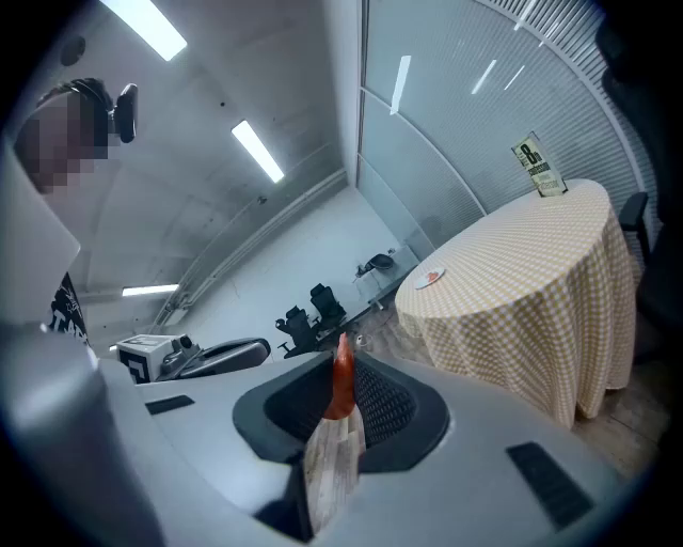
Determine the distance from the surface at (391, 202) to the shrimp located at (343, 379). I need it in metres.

2.71 meters.

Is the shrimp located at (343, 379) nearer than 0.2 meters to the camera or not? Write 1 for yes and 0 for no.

1

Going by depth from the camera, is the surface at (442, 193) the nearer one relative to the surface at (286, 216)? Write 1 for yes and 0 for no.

1

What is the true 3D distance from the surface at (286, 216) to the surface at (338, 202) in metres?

1.22 meters.

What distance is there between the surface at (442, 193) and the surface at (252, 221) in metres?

3.81 meters.

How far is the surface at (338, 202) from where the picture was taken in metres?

3.52 meters.

